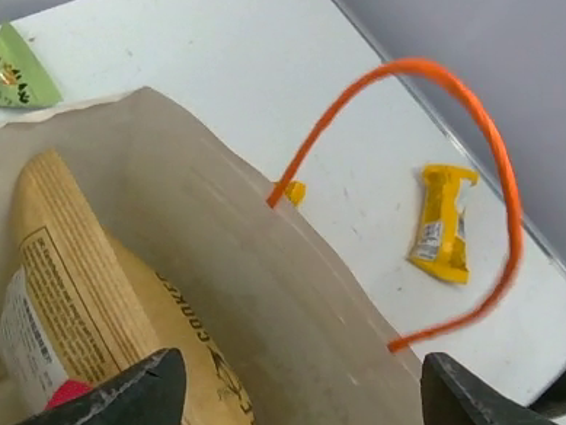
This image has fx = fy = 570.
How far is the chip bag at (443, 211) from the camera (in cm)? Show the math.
Real size ≈ 11.9 cm
Edge pixels: (437, 277), (448, 166)
Size in pixels = √((448 − 437)² + (277 − 166)²) = 112 px
Depth = focal length × real size ÷ size in pixels = 570 × 11.9 ÷ 112 = 60.6 cm
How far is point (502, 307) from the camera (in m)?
0.608
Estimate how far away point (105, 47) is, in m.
0.516
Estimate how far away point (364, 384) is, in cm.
23.8
